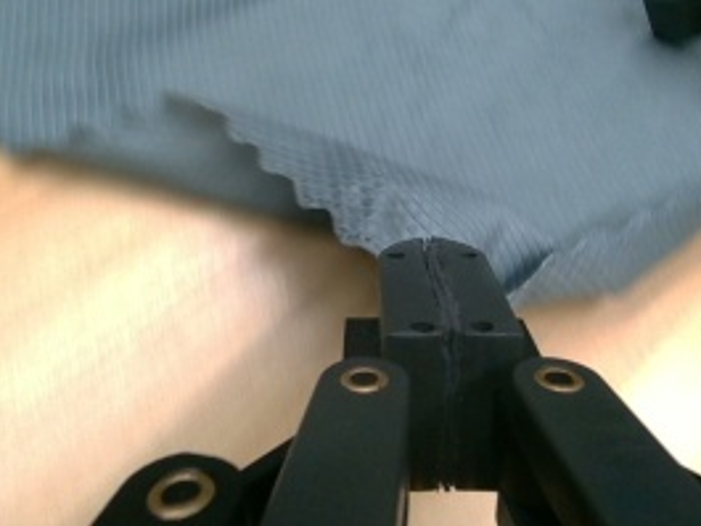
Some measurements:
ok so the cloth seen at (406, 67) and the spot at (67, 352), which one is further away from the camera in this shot the cloth seen at (406, 67)
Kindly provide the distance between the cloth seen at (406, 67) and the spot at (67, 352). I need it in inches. 5.2 in
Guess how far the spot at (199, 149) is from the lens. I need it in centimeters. 17.2 cm
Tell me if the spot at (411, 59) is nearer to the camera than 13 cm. no
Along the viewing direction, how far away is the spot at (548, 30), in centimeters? 20.1 cm
